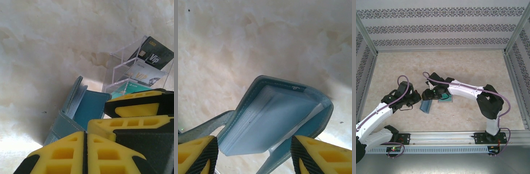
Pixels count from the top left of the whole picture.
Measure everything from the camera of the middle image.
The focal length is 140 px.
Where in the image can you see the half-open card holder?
(275, 112)

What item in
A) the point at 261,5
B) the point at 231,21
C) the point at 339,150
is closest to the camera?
the point at 339,150

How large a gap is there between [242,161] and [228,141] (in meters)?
0.112

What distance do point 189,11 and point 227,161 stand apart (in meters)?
0.259

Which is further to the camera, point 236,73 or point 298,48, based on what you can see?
point 236,73

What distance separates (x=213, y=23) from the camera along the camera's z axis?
19.9 centimetres

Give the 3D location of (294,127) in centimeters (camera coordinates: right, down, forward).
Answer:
(2.9, 3.9, 14.1)

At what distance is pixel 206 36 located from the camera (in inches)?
8.27

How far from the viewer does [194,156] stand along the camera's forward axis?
62mm

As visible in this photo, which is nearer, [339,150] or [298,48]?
[339,150]

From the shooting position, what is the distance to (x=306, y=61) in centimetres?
14.9

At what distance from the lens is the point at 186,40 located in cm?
23.5

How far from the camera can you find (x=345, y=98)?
0.138m

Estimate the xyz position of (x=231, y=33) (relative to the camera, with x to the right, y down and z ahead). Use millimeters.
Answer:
(-44, -71, 186)

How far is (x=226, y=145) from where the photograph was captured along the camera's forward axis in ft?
0.439

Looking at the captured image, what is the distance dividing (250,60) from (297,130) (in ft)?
0.328

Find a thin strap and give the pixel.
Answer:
(199, 129)

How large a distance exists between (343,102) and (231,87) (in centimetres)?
13.9

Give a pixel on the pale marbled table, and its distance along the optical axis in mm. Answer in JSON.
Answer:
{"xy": [246, 43], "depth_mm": 178}

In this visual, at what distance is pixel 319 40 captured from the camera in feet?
0.457
